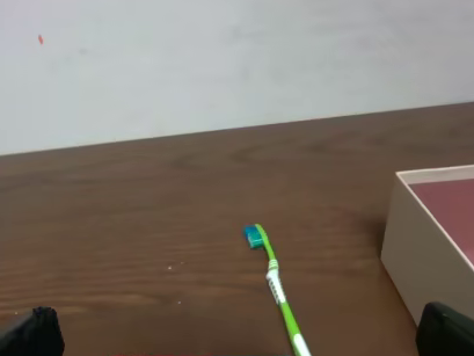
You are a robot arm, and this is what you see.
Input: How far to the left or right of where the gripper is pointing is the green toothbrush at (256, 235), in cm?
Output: 2.6 right
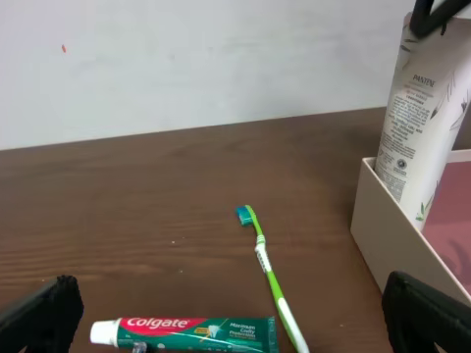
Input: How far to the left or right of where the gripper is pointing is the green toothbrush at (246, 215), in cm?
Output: 2.6 right
